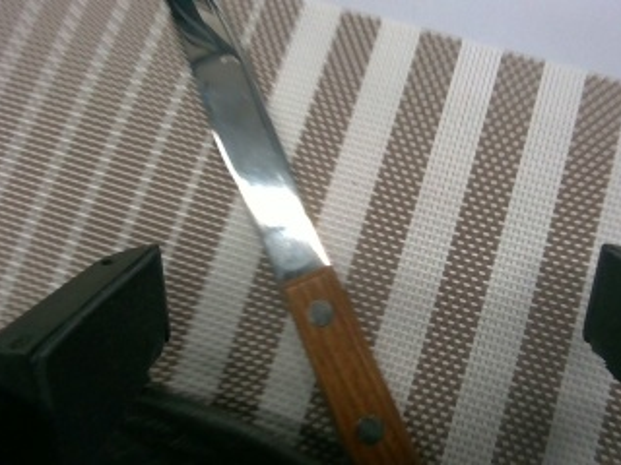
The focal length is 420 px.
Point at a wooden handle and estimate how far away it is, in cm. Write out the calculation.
Location: (377, 440)
Edges: (320, 385), (374, 363)
Span in pixels = √((374 − 320)² + (385 − 363)²) = 58 px
Actual span ≈ 1.3 cm
Distance = focal length × actual span / span in pixels = 420 × 1.3 / 58 = 9.4 cm
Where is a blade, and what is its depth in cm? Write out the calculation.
Location: (249, 144)
Edges: (217, 145), (271, 123)
Span in pixels = √((271 − 217)² + (145 − 123)²) = 58 px
Actual span ≈ 1.5 cm
Distance = focal length × actual span / span in pixels = 420 × 1.5 / 58 = 10.9 cm
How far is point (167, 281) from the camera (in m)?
0.108
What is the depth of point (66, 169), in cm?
11.3
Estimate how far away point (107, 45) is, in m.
0.118
